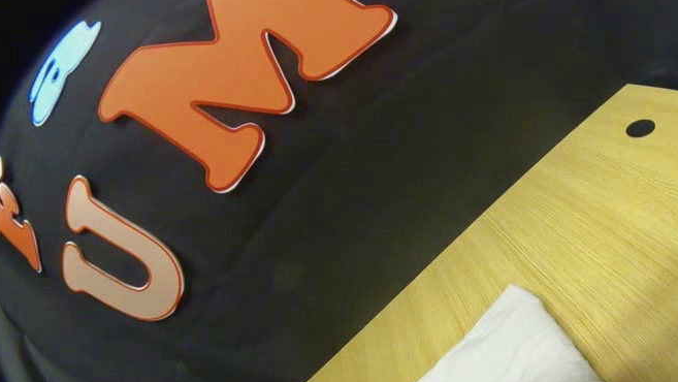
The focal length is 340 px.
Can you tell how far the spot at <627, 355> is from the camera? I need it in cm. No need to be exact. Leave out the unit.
17

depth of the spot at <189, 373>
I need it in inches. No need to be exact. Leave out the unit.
24

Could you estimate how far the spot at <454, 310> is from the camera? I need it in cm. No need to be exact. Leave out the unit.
43

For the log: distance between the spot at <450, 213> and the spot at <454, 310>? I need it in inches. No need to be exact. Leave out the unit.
7

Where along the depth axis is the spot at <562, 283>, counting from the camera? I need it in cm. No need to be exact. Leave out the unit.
30

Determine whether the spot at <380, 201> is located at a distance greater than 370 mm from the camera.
yes

